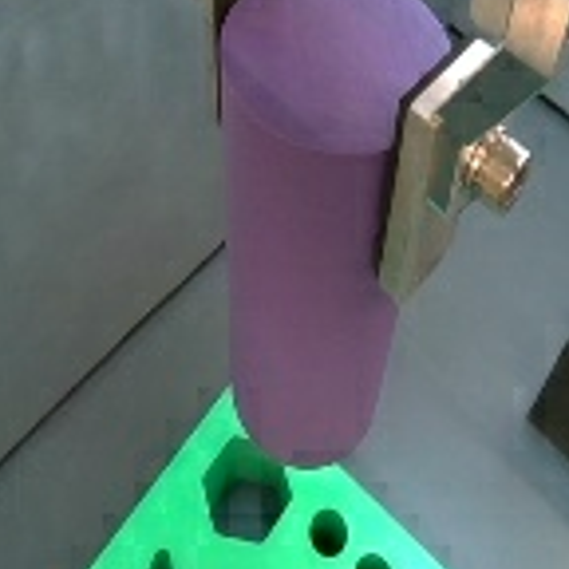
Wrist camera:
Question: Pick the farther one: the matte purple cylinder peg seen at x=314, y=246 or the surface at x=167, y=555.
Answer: the surface at x=167, y=555

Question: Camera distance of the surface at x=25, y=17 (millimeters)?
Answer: 409 mm

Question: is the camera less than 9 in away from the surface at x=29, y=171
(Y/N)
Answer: N

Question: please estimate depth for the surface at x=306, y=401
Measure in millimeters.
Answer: 164 mm

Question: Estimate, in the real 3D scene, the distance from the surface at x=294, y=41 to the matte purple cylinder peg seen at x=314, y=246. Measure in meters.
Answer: 0.032 m

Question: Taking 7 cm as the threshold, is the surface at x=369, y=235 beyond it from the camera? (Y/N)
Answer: Y

